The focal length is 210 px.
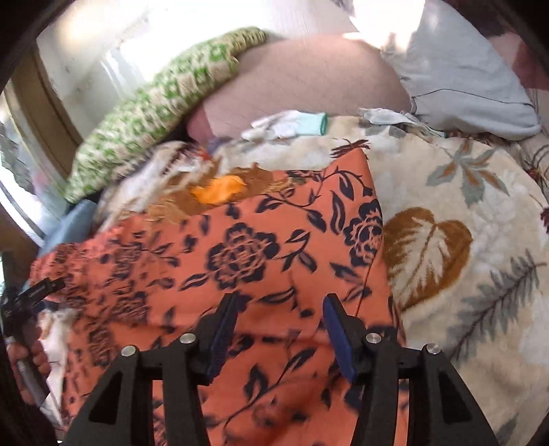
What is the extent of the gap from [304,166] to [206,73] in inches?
11.31

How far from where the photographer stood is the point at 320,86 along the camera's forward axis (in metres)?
0.33

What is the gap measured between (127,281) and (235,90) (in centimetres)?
41.5

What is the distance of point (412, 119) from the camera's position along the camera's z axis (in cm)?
26.8

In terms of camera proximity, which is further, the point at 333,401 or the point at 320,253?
the point at 320,253

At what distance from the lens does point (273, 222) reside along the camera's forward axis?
0.706ft

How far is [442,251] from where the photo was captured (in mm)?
166

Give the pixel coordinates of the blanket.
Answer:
(463, 240)

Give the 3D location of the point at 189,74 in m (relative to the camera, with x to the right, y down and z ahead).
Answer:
(-0.177, -0.335, 0.295)

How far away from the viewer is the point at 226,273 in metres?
0.19

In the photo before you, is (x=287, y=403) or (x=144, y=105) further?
(x=144, y=105)

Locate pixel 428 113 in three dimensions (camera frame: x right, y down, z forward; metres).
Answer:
(0.238, -0.203, 0.224)

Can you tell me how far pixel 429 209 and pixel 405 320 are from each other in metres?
0.14

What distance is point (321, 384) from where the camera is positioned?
0.12 metres

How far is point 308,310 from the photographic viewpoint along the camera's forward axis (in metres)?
0.15

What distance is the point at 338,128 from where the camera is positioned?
0.34 m

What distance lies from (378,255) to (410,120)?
0.886 feet

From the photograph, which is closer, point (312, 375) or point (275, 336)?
point (312, 375)

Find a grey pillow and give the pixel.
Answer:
[456,69]
